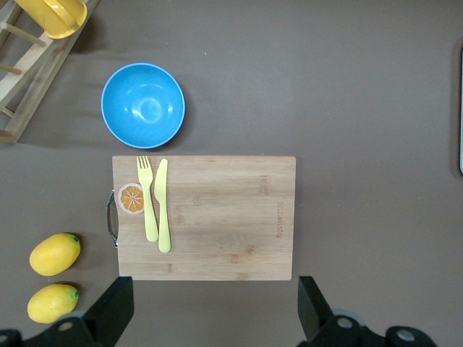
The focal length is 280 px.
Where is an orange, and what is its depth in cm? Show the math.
Location: (131, 193)
Edge pixels: (130, 183), (130, 213)
Size in the image = 213 - 183 = 30 px
Actual size ~ 5.6 cm
Distance from the camera = focal length * actual size / size in the image = 280 * 5.6 / 30 = 52.3 cm
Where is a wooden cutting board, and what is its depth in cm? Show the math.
Location: (230, 204)
Edge pixels: (118, 218), (293, 218)
Size in the image = 293 - 118 = 175 px
Actual size ~ 32.1 cm
Distance from the camera = focal length * actual size / size in the image = 280 * 32.1 / 175 = 51.4 cm
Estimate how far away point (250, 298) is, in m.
0.55
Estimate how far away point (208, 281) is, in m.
0.54
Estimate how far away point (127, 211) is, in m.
0.51
